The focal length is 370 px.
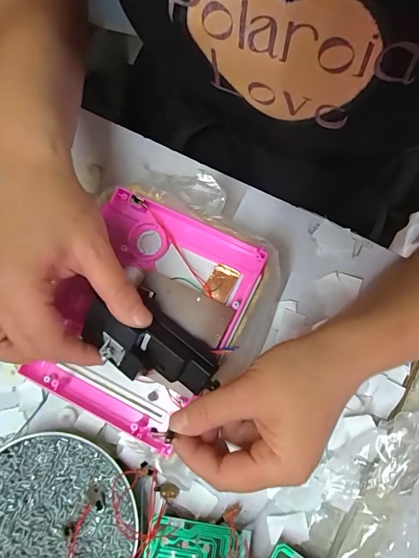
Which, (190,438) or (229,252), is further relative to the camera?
(229,252)

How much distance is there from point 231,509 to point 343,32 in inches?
12.36

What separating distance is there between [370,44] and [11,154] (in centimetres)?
21.1

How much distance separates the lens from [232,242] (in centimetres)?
29.2

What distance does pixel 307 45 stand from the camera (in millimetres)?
191

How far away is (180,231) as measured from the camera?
11.86 inches

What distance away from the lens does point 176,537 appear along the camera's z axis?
0.265 meters

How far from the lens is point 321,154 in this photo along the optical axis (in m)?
0.354

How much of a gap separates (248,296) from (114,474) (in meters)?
0.174

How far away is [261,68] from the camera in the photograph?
0.213 metres

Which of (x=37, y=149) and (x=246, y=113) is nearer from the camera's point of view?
(x=37, y=149)

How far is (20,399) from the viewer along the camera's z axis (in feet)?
1.041

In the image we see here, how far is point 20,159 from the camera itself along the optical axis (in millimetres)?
235

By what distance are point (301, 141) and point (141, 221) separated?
0.174 m

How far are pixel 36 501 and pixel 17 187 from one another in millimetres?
234

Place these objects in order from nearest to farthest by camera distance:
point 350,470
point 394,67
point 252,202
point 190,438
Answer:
point 394,67 < point 190,438 < point 350,470 < point 252,202

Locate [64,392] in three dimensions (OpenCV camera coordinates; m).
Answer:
(-0.109, 0.086, 0.286)

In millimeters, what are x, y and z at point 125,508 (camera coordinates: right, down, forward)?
(-63, 174, 280)

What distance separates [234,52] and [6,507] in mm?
350

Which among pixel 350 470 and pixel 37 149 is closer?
pixel 37 149

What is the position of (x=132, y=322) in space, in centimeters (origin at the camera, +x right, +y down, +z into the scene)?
(-4.8, 2.7, 23.4)

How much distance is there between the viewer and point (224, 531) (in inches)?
10.48

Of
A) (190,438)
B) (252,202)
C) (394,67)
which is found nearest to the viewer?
(394,67)
